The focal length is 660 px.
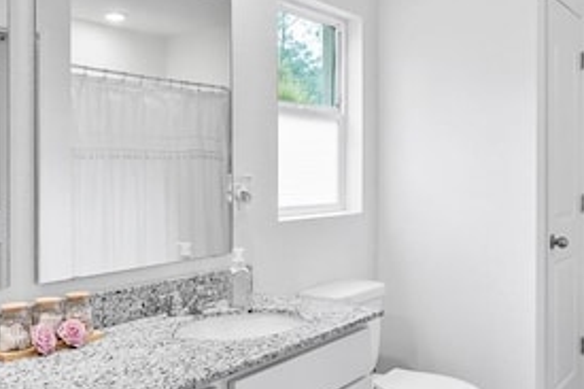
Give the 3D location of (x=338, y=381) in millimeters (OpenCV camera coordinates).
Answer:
(143, 574, 2035)

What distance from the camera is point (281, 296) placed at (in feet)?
8.42

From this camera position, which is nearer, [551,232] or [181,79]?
[181,79]

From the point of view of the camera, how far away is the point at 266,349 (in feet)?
5.69

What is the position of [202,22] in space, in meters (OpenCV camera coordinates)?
(-0.31, -0.60, 2.27)

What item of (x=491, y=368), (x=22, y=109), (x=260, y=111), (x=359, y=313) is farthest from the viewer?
(x=491, y=368)

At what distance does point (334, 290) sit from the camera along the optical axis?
2.86 meters

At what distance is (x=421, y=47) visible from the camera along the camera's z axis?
3217 millimetres

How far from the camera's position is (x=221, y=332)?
2.14 metres

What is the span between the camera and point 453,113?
3.13m

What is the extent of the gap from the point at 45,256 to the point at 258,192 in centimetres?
94

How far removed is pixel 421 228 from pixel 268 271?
967 mm

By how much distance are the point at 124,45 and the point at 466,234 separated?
1833 mm

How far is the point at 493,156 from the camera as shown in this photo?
3018mm

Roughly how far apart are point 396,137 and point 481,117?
0.45 meters

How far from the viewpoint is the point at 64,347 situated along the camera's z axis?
1711 mm

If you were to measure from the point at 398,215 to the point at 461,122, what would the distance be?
56 centimetres

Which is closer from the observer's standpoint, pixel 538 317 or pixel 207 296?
pixel 207 296

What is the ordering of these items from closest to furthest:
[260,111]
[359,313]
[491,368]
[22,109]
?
1. [22,109]
2. [359,313]
3. [260,111]
4. [491,368]

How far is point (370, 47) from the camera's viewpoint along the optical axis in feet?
10.8

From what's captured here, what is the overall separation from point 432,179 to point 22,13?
2057 mm

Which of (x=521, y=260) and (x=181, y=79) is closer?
(x=181, y=79)

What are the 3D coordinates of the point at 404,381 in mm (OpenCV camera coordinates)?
(462, 768, 2728)
